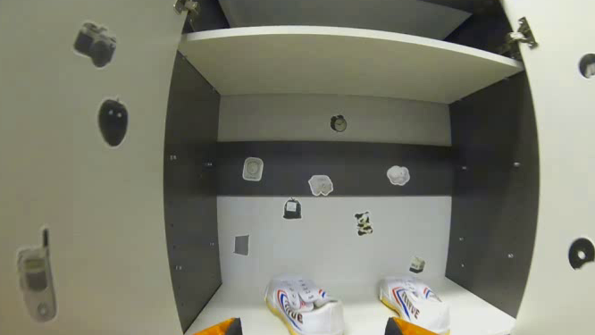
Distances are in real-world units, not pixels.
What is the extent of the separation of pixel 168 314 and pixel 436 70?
503 mm

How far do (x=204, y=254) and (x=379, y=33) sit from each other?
454 millimetres

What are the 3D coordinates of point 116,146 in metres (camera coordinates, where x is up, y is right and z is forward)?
(0.022, -0.139, 0.188)

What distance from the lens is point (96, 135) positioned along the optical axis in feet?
0.531

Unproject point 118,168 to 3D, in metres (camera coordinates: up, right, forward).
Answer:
(0.003, -0.139, 0.191)

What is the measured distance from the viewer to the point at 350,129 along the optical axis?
1.771ft

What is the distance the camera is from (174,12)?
0.823ft

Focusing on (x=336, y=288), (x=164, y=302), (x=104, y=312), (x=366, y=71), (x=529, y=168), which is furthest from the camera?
(x=336, y=288)

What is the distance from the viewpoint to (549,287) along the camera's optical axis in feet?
0.707

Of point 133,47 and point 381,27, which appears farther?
point 381,27

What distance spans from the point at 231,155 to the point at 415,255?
43.8 cm

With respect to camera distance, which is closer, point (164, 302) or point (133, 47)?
point (133, 47)

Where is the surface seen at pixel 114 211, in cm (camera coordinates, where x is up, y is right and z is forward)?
(-3.3, -14.0, 18.3)

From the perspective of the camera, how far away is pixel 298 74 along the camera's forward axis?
431 mm

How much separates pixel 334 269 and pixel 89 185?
48.6 centimetres

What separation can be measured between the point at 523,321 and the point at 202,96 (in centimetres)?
62.0

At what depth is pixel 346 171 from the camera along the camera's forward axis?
537mm

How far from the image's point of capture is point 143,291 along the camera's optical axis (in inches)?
8.07

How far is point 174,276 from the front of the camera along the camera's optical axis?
1.038ft

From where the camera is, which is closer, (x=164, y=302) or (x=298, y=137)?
(x=164, y=302)

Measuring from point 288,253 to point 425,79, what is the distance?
0.437 meters

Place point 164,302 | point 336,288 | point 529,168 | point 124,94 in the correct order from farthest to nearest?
point 336,288 > point 529,168 > point 164,302 > point 124,94

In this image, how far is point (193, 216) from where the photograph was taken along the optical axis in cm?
40.5
